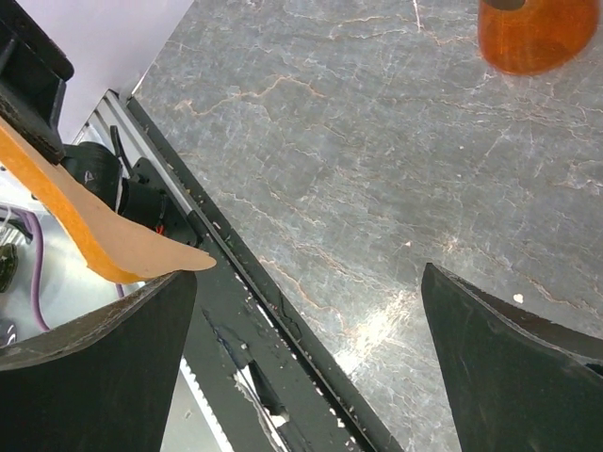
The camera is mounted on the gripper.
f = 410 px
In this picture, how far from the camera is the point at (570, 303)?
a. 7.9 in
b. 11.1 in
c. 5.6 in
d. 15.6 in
b
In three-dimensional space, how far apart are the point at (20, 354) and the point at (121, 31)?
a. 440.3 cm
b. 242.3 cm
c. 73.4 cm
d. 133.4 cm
c
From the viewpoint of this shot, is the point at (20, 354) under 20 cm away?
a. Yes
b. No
a
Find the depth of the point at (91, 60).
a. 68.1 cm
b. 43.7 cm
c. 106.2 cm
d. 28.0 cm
a
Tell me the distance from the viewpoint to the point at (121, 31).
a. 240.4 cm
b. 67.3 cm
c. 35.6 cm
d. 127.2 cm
b
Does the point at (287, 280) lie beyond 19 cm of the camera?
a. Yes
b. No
a
